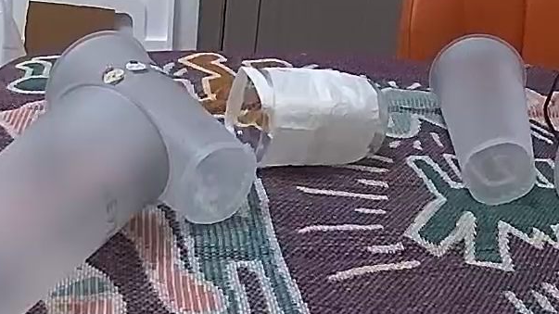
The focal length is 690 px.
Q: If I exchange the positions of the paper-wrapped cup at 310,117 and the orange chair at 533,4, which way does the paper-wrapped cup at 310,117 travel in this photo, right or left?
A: Right.
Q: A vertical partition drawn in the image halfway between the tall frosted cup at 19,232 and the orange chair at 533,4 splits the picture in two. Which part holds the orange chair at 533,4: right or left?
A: Right.
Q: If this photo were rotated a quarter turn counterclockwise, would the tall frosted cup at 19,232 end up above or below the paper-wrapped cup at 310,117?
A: Below.
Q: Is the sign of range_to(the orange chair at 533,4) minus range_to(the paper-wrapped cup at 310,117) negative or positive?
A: Positive.
